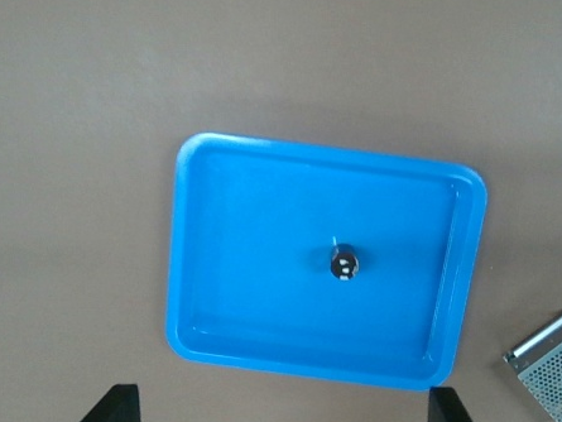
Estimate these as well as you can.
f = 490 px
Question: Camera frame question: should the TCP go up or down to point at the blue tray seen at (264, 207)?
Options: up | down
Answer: up

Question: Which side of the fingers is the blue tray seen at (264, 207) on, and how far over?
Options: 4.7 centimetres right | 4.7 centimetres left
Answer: 4.7 centimetres left

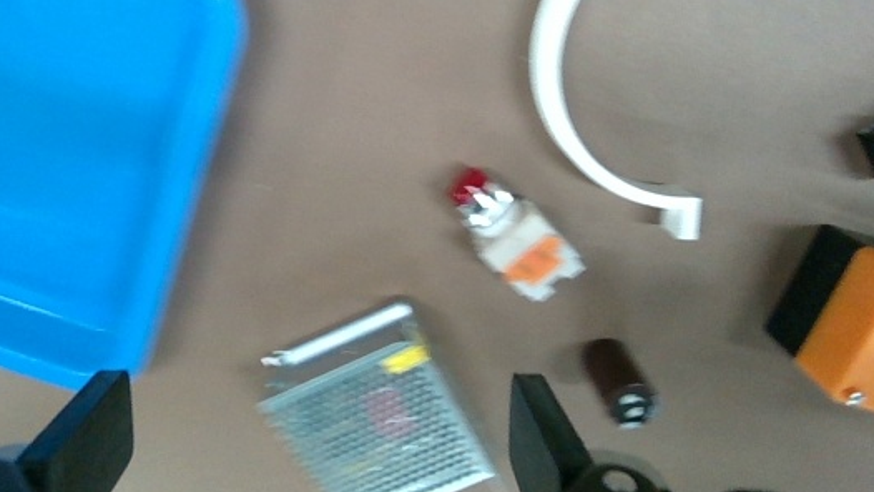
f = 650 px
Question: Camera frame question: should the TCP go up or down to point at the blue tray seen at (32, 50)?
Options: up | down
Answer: up

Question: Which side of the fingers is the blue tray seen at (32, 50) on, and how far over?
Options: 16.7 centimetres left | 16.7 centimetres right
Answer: 16.7 centimetres left

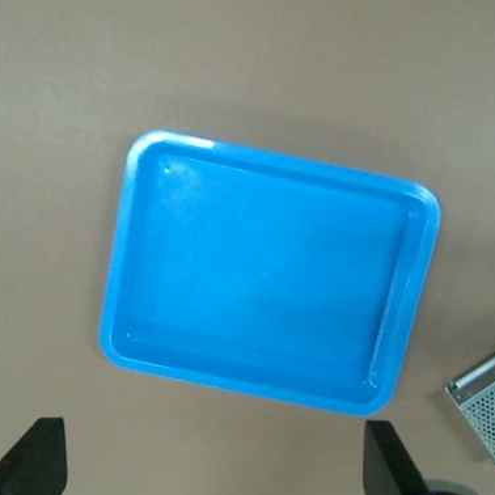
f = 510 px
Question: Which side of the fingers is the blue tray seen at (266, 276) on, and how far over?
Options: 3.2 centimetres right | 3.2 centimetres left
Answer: 3.2 centimetres right

